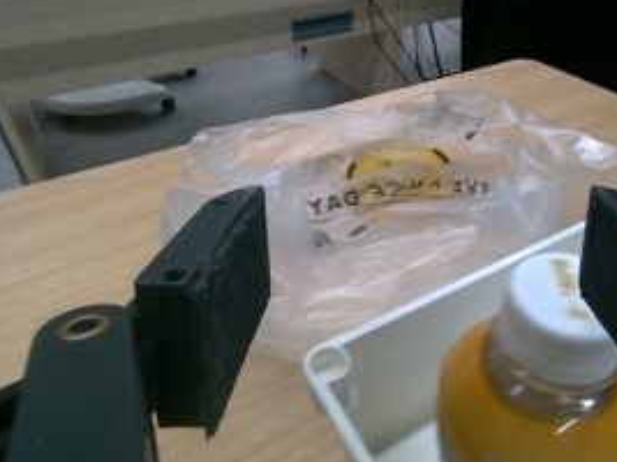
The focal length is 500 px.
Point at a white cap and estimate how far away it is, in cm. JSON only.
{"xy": [551, 333], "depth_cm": 10.0}
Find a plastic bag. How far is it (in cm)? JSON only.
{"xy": [417, 185], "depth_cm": 41.3}
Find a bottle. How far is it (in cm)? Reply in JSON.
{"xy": [537, 400], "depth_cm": 12.5}
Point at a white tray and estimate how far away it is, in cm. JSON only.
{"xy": [370, 370], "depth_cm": 23.1}
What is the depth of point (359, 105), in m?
0.597
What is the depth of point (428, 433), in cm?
26.3
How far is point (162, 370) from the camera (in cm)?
6.9
